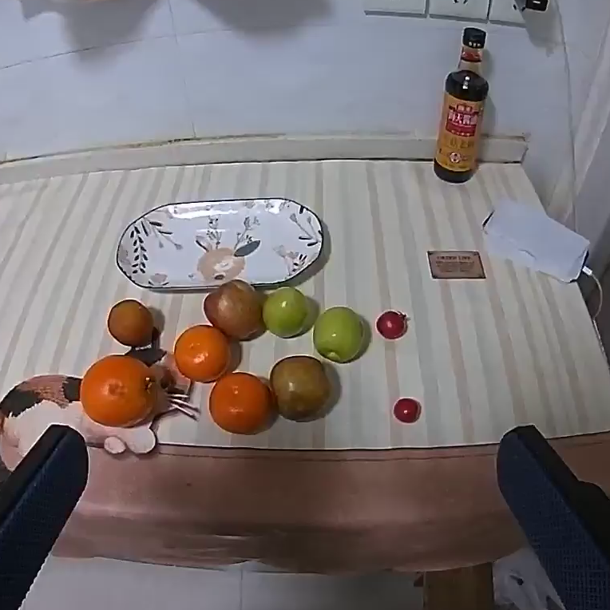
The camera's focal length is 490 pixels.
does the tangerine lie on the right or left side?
left
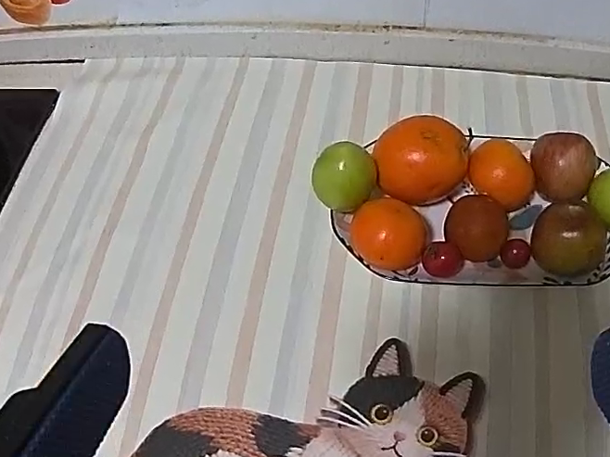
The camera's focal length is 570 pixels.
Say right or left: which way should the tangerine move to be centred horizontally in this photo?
left
